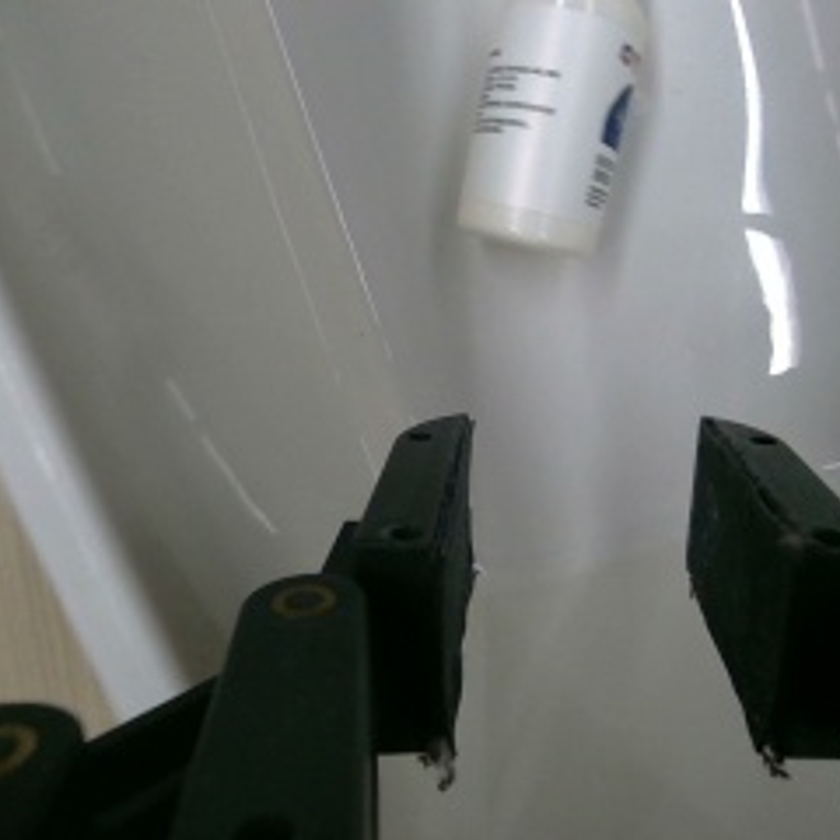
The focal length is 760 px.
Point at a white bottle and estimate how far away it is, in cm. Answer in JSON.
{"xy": [572, 43], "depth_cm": 17.8}
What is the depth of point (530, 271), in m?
0.190
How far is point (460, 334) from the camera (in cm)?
19.3
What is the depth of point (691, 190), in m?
0.187
